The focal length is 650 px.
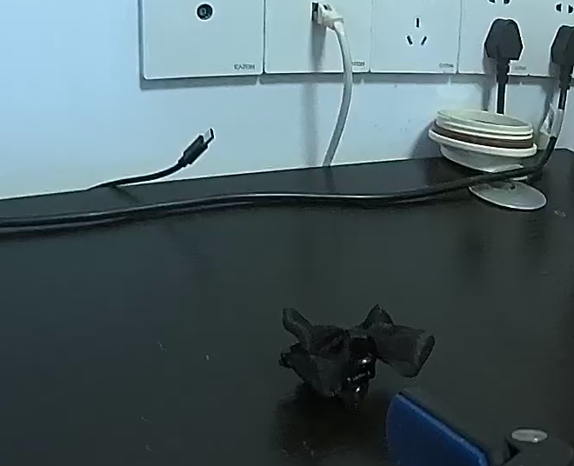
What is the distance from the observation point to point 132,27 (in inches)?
15.98

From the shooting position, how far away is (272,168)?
0.486 metres

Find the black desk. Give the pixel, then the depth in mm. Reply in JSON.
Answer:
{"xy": [91, 299], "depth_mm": 295}

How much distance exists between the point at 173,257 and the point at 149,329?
69 millimetres

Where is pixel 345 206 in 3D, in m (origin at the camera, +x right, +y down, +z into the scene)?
(0.038, -0.017, 0.418)

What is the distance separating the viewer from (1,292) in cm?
29.2

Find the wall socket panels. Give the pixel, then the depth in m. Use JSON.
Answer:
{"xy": [363, 16], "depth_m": 0.464}

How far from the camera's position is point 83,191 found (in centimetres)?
41.1

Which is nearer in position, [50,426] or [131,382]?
[50,426]

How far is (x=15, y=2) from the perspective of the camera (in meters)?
0.367

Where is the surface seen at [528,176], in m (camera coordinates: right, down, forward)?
(0.193, -0.044, 0.492)

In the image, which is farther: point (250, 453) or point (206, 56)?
point (206, 56)

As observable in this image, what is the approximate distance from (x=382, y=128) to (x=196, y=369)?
0.312m

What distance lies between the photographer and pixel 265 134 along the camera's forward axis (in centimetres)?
47.3

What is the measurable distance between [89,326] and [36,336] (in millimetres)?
24

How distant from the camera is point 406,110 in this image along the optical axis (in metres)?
0.513

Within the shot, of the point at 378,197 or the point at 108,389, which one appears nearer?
the point at 108,389

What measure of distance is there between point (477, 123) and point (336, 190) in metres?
0.134

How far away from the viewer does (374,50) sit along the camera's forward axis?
0.478 metres
